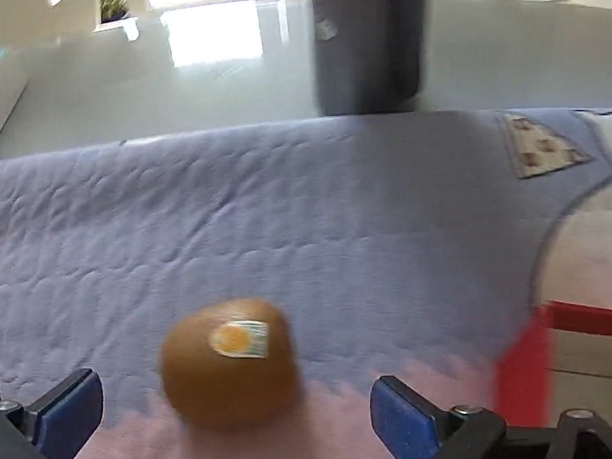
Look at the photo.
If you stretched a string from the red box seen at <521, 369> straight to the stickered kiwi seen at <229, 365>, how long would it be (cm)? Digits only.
12.7

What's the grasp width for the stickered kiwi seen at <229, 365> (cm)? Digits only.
6.1

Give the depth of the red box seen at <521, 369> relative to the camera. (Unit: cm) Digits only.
19.1

